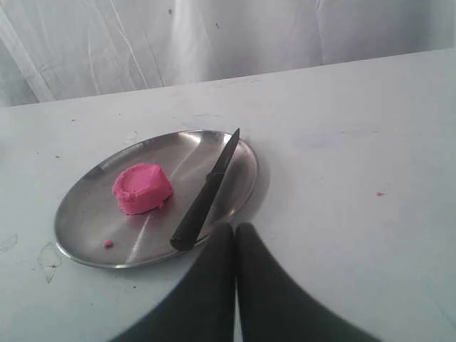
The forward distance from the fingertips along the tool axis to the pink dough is 285 mm.
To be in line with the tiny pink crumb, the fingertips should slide 134 mm to the left.
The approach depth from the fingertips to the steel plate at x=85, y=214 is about 306 mm.
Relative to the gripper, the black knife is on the left.
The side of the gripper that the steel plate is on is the left.
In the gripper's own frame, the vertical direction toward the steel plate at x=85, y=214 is down.
